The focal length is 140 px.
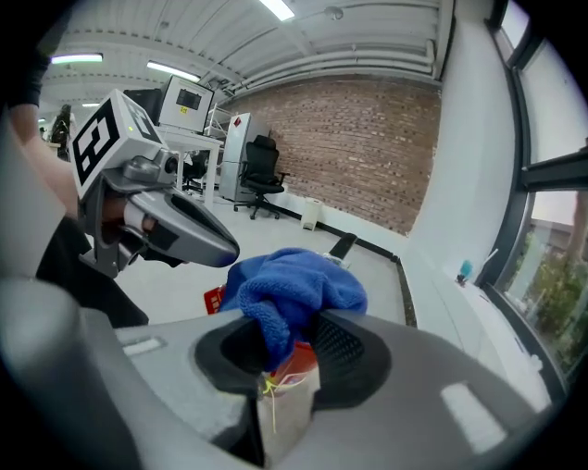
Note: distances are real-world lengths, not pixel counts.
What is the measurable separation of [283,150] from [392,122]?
5.592ft

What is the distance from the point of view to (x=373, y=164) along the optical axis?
1.52 m

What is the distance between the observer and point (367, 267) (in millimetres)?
1215

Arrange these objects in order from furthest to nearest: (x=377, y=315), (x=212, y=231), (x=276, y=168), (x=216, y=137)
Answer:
(x=216, y=137) > (x=276, y=168) > (x=377, y=315) > (x=212, y=231)

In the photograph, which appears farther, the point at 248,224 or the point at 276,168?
the point at 276,168

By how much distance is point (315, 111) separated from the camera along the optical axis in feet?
5.75

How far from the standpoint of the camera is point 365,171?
5.262 feet

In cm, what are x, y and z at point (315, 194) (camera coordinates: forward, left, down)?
(205.9, -32.2, -61.2)

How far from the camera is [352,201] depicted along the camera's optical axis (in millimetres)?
1776

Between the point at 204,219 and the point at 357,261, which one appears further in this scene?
the point at 357,261

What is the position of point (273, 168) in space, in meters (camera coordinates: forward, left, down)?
(2.010, 0.313, -1.014)

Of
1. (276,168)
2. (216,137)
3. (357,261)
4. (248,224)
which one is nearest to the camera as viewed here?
(357,261)

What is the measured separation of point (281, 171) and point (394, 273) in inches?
87.61

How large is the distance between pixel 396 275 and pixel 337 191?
4.227 ft

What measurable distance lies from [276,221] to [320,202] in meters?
0.64

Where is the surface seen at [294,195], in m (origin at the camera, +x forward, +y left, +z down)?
(2.233, 0.001, -0.644)

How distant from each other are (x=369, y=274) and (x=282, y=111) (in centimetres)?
288.4

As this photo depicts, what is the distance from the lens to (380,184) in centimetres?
153.7

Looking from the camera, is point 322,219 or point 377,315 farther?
point 322,219

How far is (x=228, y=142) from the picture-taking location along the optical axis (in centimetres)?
205.5

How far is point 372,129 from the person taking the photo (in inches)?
55.63

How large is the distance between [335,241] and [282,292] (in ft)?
5.58

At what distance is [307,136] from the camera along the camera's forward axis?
1921mm
